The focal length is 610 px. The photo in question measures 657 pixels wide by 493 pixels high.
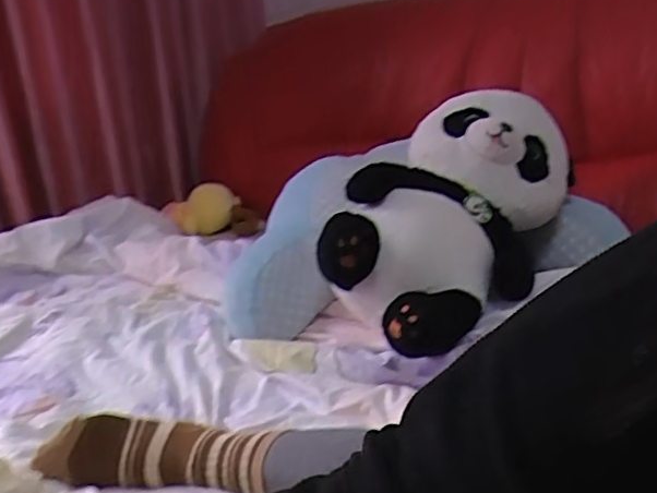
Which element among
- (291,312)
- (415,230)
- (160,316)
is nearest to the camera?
(415,230)

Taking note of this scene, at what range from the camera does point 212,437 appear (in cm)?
65.8

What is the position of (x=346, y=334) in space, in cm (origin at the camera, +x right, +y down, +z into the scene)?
(2.6, 12.6, 88.2)

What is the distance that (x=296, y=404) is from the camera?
30.13 inches

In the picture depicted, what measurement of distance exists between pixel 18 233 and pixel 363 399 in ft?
2.72

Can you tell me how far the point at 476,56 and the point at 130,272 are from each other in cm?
81.2

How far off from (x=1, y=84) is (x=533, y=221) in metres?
1.35

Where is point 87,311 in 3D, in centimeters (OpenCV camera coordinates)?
(-39.0, 10.5, 100.1)

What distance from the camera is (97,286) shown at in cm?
115.3

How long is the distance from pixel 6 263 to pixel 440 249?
80.9cm

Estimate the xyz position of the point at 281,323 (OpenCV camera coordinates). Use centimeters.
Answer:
(-7.0, 11.4, 90.9)

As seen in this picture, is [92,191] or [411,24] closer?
[411,24]

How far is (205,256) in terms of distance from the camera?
1134 mm

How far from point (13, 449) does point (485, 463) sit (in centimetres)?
63.6

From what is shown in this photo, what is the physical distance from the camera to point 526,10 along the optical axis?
1209 mm

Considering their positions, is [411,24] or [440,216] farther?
[411,24]

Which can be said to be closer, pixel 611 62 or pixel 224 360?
pixel 224 360

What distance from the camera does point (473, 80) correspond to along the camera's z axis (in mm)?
1304

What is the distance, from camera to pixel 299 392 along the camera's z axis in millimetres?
786

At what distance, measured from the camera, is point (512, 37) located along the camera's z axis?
48.57 inches

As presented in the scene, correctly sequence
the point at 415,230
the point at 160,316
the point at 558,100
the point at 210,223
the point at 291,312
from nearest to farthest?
the point at 415,230 < the point at 291,312 < the point at 160,316 < the point at 558,100 < the point at 210,223

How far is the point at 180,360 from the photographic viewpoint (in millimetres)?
891

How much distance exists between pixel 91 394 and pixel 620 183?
87.4cm
